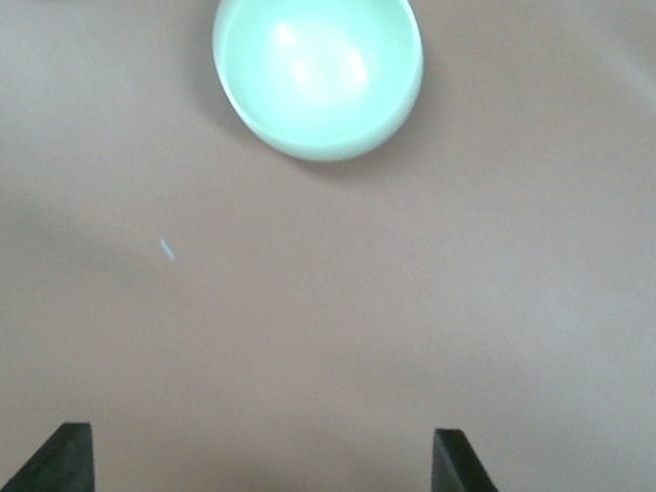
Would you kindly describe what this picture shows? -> A shiny pale green bowl sits on a plain brownish-grey surface with a small light blue mark, and two dark gripper fingers show at the bottom edge.
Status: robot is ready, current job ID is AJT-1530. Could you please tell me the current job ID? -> The current job ID is AJT-1530.
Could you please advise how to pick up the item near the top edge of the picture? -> Gently grip its rim.
Tell me how far it is between the pale green bowl at (318, 49) and the spot at pixel (237, 94). -> 7.6 centimetres.
Estimate the distance from the camera to the pale green bowl at (318, 49). -> 42.3 centimetres.
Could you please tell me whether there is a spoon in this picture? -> No, there is no spoon in view.
Depth of the spot at pixel (127, 100) from the viewer? -> 42.3 centimetres.
